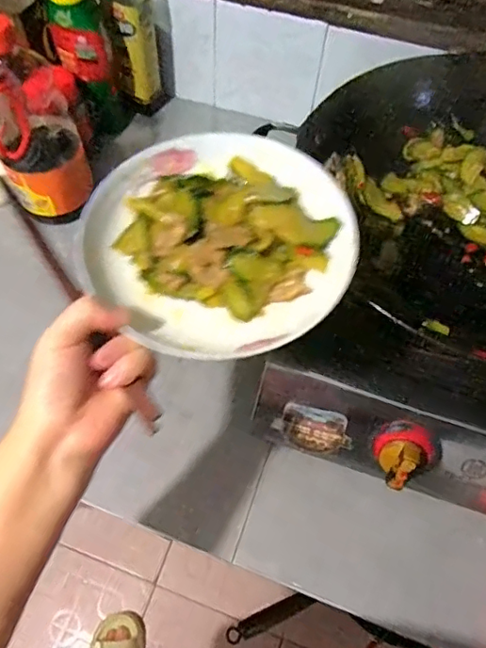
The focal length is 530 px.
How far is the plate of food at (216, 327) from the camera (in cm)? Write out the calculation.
Opposite edges: (76, 242), (358, 242)
Physical span ≈ 21.1 cm
Span in pixels = 358 - 76 = 282 px
Distance = focal length * physical span / span in pixels = 530 * 21.1 / 282 = 39.7 cm
